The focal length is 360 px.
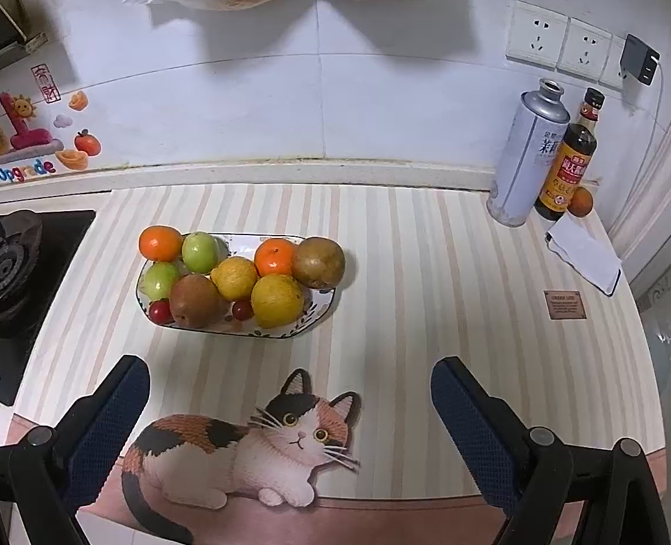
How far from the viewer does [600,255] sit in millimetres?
505

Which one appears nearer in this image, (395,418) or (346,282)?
(395,418)

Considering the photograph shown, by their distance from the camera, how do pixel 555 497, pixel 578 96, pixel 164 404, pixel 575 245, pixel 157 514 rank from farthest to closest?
pixel 575 245
pixel 578 96
pixel 164 404
pixel 157 514
pixel 555 497

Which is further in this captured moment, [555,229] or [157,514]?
[555,229]

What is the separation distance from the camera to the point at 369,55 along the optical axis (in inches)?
16.69

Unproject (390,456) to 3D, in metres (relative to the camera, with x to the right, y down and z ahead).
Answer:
(0.066, 0.204, 0.365)

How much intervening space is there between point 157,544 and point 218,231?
107.3 centimetres

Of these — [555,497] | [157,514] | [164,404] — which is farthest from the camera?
[164,404]

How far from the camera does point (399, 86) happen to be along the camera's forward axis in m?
0.46

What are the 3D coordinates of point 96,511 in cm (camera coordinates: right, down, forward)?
(-27.7, 30.1, 29.7)

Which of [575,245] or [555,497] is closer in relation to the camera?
[555,497]

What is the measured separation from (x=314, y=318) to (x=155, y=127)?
1.345ft

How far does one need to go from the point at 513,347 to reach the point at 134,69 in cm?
67.2

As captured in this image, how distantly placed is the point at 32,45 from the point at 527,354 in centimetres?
80.6

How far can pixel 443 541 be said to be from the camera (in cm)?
30.3

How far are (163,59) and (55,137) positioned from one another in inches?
12.10

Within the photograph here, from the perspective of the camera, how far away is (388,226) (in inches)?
21.78

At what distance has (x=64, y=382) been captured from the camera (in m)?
0.39

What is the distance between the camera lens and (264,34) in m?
0.40

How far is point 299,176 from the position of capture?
59.7 centimetres

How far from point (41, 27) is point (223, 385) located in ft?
2.00

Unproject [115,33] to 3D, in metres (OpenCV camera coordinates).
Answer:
(-0.304, -0.346, 0.363)

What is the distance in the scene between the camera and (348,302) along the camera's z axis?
478mm
